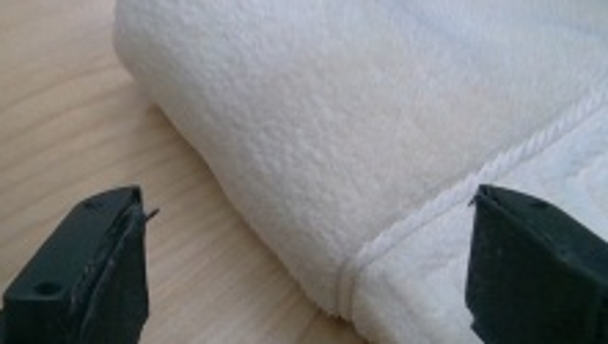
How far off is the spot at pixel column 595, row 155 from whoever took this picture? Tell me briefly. Around 16.4 cm.
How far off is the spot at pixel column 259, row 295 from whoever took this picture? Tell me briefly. Around 16.6 cm.
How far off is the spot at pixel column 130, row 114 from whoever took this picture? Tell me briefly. Around 20.0 cm.
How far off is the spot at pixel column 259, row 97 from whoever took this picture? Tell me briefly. Around 15.1 cm.
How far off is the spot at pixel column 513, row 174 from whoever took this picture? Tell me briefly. Around 15.4 cm.
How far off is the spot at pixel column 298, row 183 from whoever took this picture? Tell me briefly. Around 14.6 cm.
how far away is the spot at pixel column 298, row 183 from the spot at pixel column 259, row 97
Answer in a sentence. I get 2.4 cm.
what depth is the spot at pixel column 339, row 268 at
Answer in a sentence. Its depth is about 14.3 cm.
